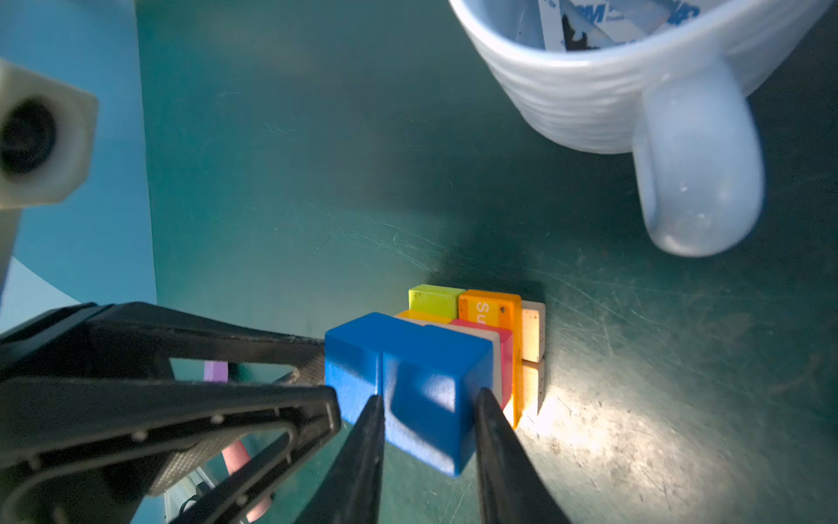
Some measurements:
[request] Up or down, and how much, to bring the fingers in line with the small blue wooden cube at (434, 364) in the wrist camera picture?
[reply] Up: 1.4 cm
